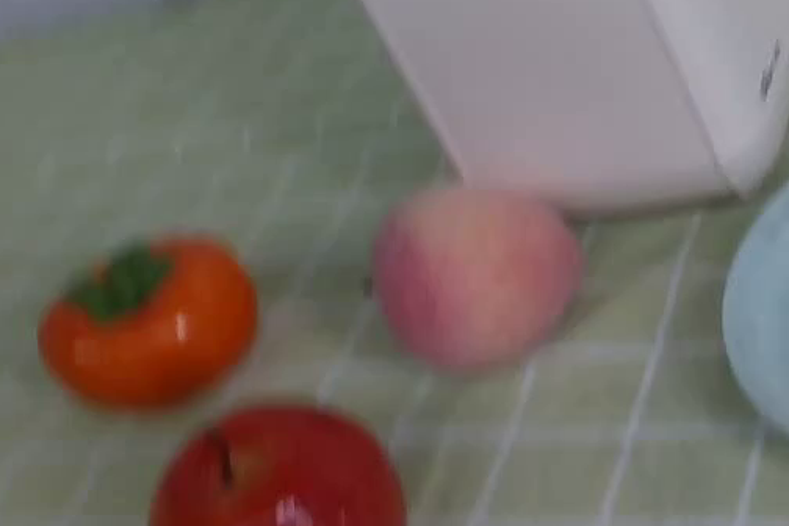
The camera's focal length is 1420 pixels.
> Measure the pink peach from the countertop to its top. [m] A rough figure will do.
approximately 0.07 m
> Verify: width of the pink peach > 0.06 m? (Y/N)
Y
